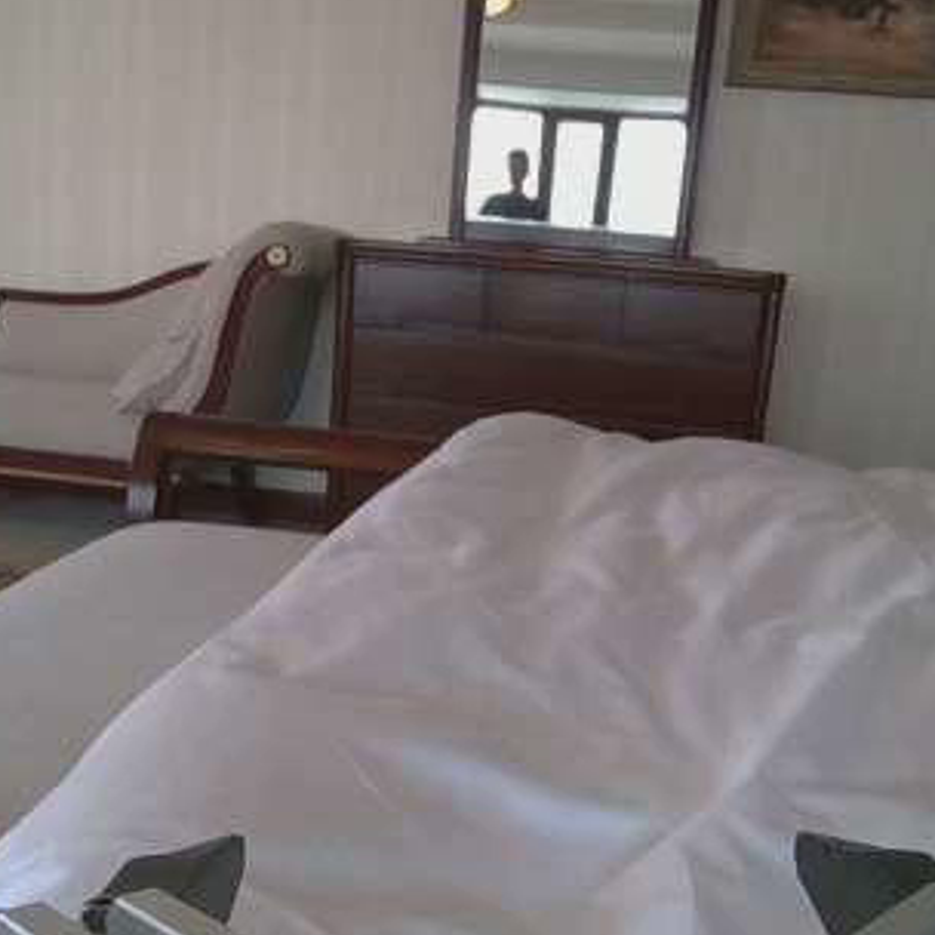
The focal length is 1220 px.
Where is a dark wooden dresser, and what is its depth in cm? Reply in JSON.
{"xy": [456, 333], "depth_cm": 318.3}
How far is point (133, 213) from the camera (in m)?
3.686
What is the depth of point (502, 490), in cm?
116.6
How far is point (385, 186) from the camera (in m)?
3.573
